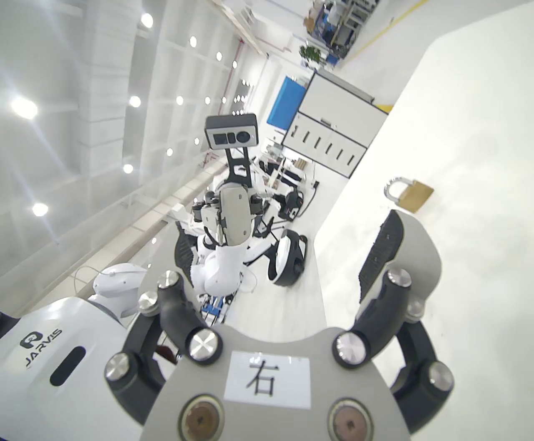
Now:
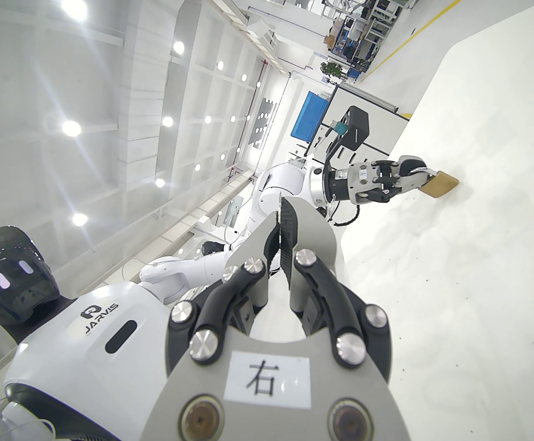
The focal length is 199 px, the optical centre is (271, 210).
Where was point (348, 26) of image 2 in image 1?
[328, 10]
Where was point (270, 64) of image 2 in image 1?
[247, 44]
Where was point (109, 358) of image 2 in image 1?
[55, 391]
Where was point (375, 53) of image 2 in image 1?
[353, 39]
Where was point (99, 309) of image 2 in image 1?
[40, 336]
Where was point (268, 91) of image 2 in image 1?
[245, 72]
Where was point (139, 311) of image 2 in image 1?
[87, 336]
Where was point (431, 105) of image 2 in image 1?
[409, 105]
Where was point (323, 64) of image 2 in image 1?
[301, 47]
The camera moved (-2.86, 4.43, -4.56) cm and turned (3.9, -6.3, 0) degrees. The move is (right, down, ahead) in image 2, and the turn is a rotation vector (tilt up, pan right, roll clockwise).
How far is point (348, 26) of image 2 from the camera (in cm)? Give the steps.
In image 1: (328, 10)
Lens distortion: too large to triangulate
Depth by eye ≈ 486.5 cm
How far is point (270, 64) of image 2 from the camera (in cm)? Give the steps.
In image 1: (247, 44)
Lens distortion: too large to triangulate
Depth by eye ≈ 591.8 cm
